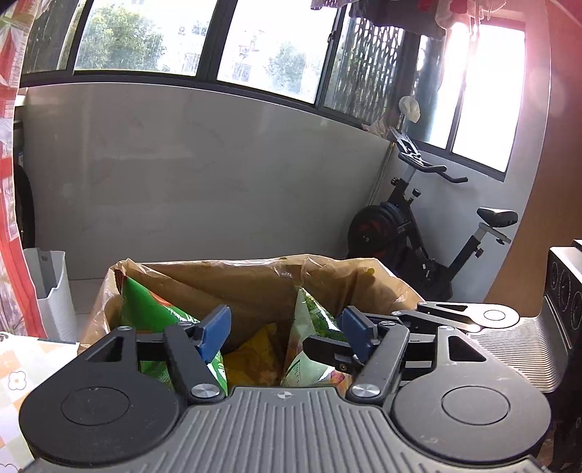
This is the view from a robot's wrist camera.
| proximity winner point x=151, y=217 vs point x=431, y=320 | Point x=431, y=320 |
| dist point x=277, y=329 to point x=459, y=228 | 1.6m |
| closer one (point x=459, y=228, point x=277, y=329) | Point x=277, y=329 |
| distance point x=271, y=136 to point x=298, y=36 | 0.7m |
| depth of point x=271, y=136 | 1.4m |
| point x=167, y=202 observed depth | 1.2m |
